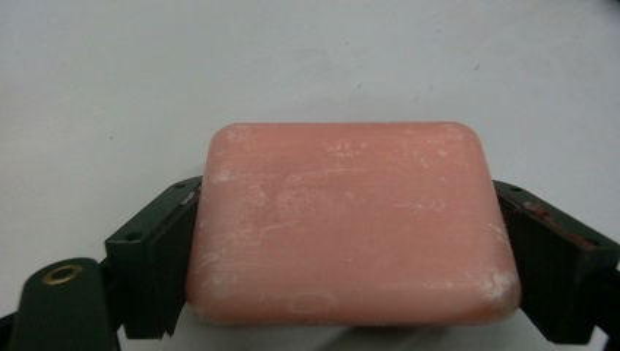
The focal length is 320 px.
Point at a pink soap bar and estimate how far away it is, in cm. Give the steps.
Position in the image: (350, 234)
Endpoints: (196, 223), (502, 223)
Size in pixels = 502 − 196 = 306 px
True size ≈ 7.0 cm
Depth = focal length × true size ÷ size in pixels = 320 × 7.0 ÷ 306 = 7.3 cm
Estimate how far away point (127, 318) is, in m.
0.07
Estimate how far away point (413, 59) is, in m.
0.14
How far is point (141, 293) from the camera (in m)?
0.06
